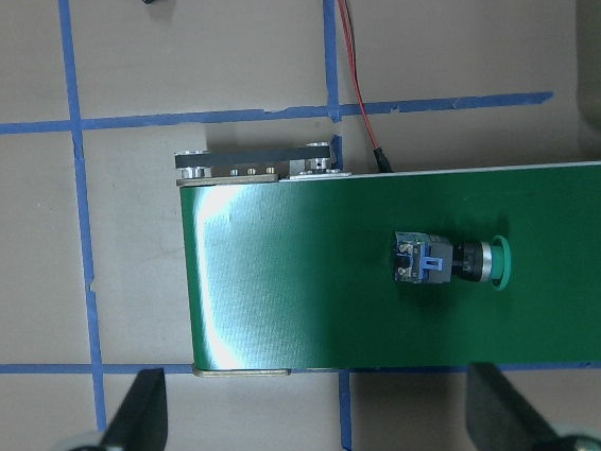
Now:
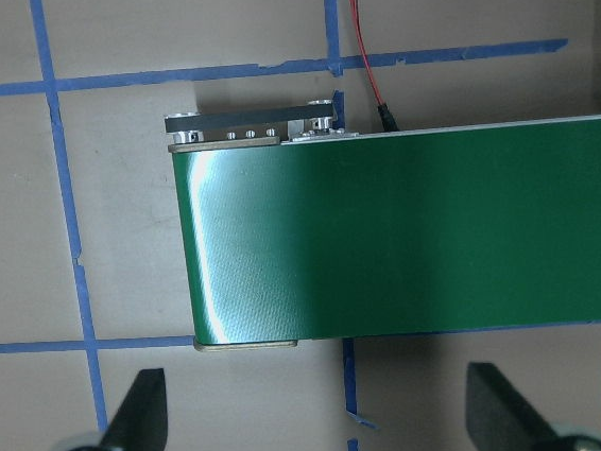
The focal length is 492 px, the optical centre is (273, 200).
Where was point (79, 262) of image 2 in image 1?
[91, 288]
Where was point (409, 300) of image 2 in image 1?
[399, 334]
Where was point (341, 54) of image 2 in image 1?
[340, 102]
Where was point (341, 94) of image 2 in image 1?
[339, 138]
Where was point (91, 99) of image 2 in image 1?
[112, 137]
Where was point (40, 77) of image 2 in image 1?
[68, 117]
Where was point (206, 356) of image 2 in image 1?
[205, 383]
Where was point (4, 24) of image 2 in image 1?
[39, 70]
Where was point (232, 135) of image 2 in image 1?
[234, 172]
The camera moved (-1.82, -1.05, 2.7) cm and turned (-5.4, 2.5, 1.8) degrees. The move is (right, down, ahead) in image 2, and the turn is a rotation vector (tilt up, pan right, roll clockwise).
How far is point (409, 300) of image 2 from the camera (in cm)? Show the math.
Match in image 1: (399, 334)
Lens distortion: small
Without the rotation = (399, 334) rotated by (5.4, -2.5, -1.8) degrees = (377, 281)
Disparity in x = 377 - 409 = -32 px
Pixels from centre = 377 - 273 = 104 px
Depth = (focal length * move right - pixels from centre * move ahead) / disparity = (492 * (-1.82) - 104 * 2.7) / (-32) = (-895.44 - 280.8) / (-32) = -1176.24 / (-32) = 36.8 cm
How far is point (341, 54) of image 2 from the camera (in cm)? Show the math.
Match in image 1: (340, 102)
Lens distortion: small
Without the rotation = (340, 102) rotated by (5.4, -2.5, -1.8) degrees = (316, 52)
Disparity in x = 316 - 341 = -25 px
Pixels from centre = 316 - 273 = 43 px
Depth = (focal length * move right - pixels from centre * move ahead) / disparity = (492 * (-1.82) - 43 * 2.7) / (-25) = (-895.44 - 116.1) / (-25) = -1011.54 / (-25) = 40.5 cm
